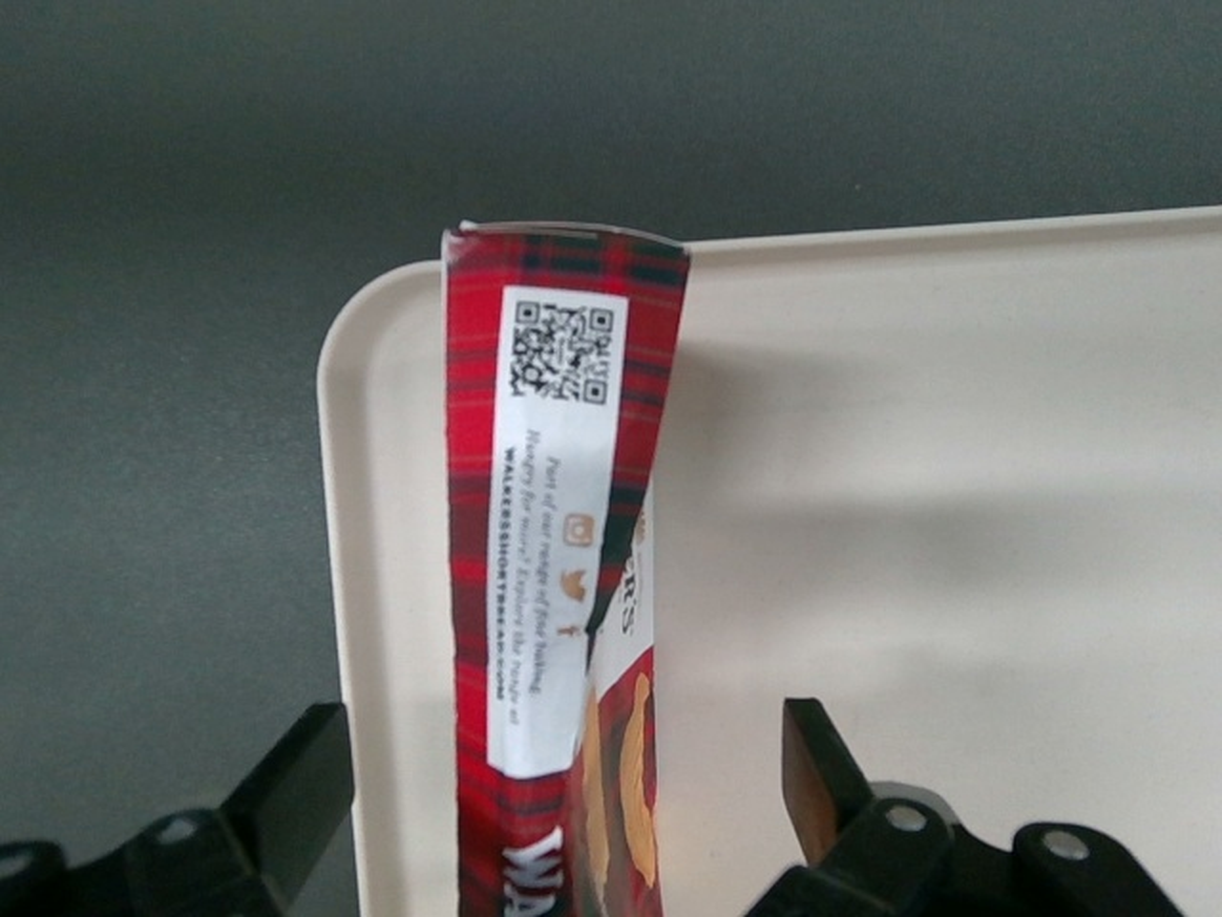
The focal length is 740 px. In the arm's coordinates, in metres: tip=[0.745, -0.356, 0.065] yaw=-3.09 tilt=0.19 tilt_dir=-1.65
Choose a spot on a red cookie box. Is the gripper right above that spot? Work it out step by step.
Red cookie box: at (558, 574)
Spot straight below the gripper: (561, 705)
Gap right in the image: about 0.003 m
Gap up in the image: about 0.036 m
Image right, in the arm's axes = (cos(yaw), sin(yaw)) = (cos(-3.09), sin(-3.09)) = (-0.999, -0.052)
Image up, in the arm's axes = (-sin(yaw), cos(yaw)) = (0.052, -0.999)
Move = gap right * image right + gap up * image up = 0.003 * (-0.999, -0.052) + 0.036 * (0.052, -0.999) = (-0.001, -0.036) m
New position = tip + move = (0.745, -0.356) + (-0.001, -0.036) = (0.744, -0.392) m
Length of the move = sqrt((-0.001)^2 + (-0.036)^2) = 0.036 m
Lined up (within 0.02 m)? 0.036 >= 0.02, so no
